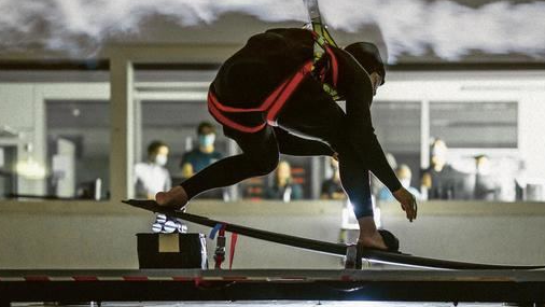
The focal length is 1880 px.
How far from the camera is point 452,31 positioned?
607 inches

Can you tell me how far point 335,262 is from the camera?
15057 mm

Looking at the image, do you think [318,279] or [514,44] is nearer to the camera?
[318,279]

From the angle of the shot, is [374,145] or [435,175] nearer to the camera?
[374,145]

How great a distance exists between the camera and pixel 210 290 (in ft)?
27.6

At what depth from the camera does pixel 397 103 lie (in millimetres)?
16794

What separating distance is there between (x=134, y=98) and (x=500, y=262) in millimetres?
3402

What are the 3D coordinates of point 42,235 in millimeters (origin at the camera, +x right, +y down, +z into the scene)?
(-1909, 680, 15639)

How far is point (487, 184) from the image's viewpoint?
16007 mm

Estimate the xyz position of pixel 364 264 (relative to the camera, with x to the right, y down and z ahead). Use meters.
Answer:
(0.52, 0.63, 10.60)

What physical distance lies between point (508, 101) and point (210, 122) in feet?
11.9

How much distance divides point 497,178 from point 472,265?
820 centimetres

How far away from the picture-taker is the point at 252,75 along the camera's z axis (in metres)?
7.53

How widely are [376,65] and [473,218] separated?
7.23 metres

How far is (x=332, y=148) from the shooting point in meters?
8.03

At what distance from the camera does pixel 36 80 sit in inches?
649

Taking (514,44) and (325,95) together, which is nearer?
(325,95)

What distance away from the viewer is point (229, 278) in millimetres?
7956

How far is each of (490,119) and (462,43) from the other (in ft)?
4.72

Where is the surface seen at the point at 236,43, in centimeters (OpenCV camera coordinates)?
(-30, -91, 1555)

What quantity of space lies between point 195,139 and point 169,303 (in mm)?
7568
